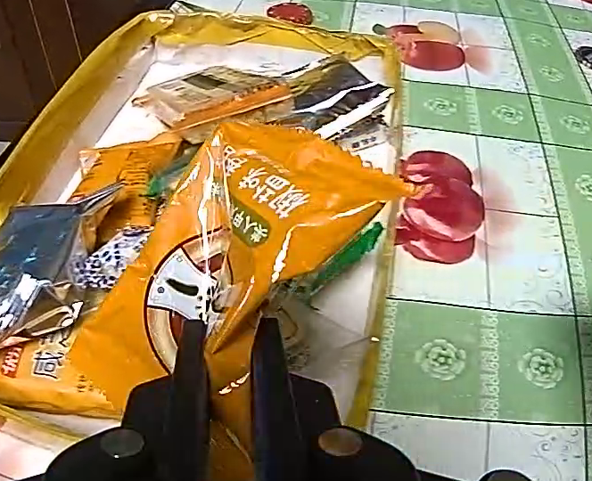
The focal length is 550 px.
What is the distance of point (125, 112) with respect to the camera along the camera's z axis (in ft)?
1.136

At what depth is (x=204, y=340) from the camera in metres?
0.112

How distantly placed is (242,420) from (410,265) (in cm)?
17.5

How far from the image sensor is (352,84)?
303 mm

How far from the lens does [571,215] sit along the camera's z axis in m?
0.292

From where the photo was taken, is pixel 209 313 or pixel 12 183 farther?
pixel 12 183

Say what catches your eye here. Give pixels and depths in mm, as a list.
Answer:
- orange snack packet (255, 224): 120 mm
- yellow tray (41, 135): 274 mm

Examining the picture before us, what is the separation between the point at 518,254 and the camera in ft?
0.897

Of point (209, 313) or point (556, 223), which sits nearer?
point (209, 313)

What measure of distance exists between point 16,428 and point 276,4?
0.423 meters

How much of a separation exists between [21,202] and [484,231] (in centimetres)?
24.6

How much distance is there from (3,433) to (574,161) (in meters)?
0.354

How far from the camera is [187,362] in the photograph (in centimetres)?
10.4

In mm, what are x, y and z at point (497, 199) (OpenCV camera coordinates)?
(116, -21, 300)

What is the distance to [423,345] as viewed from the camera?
24.0cm

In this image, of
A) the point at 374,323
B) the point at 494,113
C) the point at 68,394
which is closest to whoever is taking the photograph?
the point at 68,394

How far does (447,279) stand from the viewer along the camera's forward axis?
264 millimetres

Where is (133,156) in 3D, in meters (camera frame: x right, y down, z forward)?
(-0.087, -0.045, 0.283)
